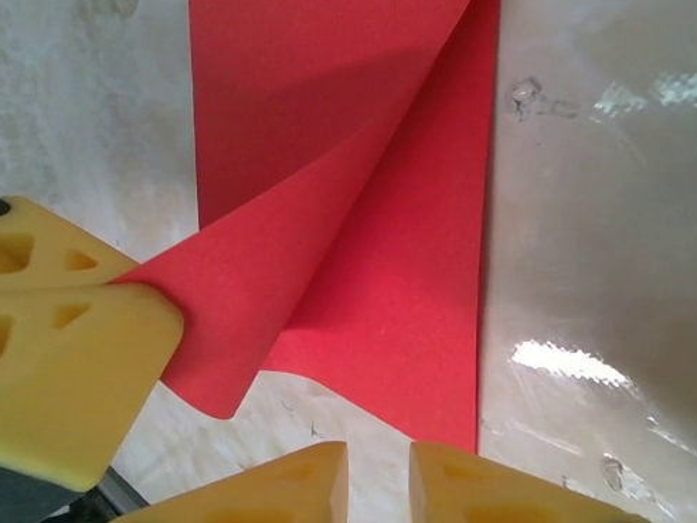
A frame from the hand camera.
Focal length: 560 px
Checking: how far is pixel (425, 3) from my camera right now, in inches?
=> 4.1 inches
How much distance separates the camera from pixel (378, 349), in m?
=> 0.142 metres
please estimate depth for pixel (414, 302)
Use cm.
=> 12.8 centimetres
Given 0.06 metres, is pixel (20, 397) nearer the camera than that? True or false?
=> false
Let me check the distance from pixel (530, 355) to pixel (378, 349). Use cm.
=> 4.4 centimetres
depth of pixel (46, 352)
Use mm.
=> 92 millimetres
